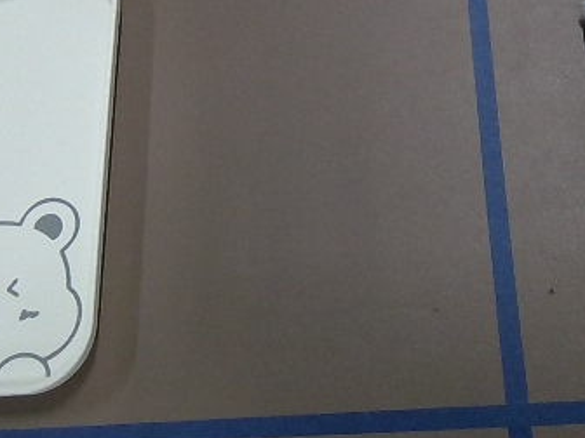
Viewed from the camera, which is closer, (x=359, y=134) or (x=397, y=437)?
(x=397, y=437)

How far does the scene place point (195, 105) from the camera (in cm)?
45.6

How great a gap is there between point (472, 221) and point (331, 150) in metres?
0.084

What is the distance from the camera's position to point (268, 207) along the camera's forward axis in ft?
1.384

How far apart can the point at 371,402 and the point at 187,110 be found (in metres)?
0.195

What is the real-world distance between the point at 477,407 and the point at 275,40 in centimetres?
23.2

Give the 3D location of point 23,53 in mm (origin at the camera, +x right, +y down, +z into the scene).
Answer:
(-163, -101, 497)

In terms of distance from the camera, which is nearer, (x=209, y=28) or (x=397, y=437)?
(x=397, y=437)

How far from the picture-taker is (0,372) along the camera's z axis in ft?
1.364

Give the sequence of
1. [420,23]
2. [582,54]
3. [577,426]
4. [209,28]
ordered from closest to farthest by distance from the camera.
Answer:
[577,426]
[582,54]
[420,23]
[209,28]

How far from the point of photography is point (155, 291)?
41.7 centimetres

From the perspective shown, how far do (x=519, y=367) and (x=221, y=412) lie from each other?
142 millimetres

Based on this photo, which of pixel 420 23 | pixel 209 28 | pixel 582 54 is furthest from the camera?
pixel 209 28

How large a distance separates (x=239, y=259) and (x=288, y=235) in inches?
1.10

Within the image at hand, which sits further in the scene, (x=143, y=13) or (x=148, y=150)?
(x=143, y=13)

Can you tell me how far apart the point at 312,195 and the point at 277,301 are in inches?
2.34

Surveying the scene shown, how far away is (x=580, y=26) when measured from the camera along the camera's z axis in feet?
1.387

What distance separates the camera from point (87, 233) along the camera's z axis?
1.437 feet

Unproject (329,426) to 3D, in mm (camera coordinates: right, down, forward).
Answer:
(17, 97, 371)

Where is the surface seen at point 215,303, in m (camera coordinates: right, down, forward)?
(-0.039, 0.043, 0.408)

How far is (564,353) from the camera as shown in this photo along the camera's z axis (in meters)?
0.361

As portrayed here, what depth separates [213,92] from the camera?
457 mm

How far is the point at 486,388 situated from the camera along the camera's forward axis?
1.190 feet
